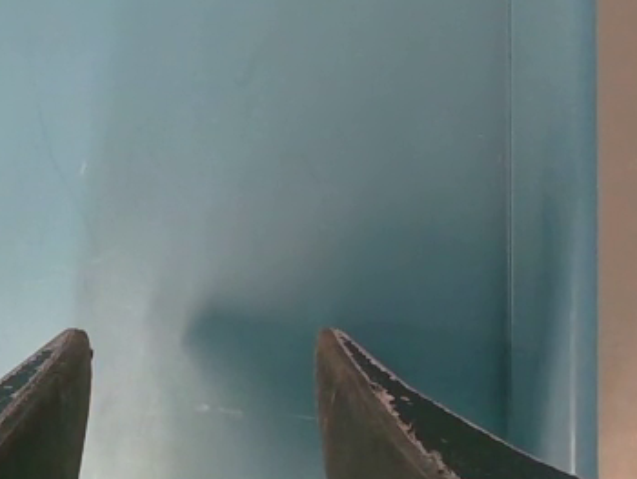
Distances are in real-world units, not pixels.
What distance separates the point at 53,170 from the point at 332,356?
0.090 m

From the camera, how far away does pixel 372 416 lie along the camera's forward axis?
0.100m

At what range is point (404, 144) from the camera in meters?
0.151

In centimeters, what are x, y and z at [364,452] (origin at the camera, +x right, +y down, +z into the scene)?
(0.6, 3.0, 10.3)

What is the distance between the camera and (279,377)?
15.6cm

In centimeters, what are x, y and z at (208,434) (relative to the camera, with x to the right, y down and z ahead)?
(-2.5, 4.4, 16.0)

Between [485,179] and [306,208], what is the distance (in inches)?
1.45

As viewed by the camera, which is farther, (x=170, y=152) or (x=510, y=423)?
(x=170, y=152)

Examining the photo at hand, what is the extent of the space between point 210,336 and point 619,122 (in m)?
0.202

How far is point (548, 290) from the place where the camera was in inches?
5.58

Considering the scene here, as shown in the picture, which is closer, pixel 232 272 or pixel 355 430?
pixel 355 430

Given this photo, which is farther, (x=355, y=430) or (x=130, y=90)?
(x=130, y=90)

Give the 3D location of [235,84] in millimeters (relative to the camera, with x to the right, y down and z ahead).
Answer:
(-19, -35, 160)

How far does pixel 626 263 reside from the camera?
0.944 ft

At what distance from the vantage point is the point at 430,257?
148 mm

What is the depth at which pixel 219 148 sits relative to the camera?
0.529 feet

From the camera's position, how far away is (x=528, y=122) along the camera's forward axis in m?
0.144

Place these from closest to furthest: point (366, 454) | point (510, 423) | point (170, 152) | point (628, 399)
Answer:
1. point (366, 454)
2. point (510, 423)
3. point (170, 152)
4. point (628, 399)

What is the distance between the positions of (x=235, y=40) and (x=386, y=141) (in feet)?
0.137

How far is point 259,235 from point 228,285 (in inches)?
0.52

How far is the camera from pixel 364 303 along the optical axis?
0.152 meters

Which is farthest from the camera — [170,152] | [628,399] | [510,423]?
[628,399]

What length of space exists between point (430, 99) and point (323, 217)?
3.3cm
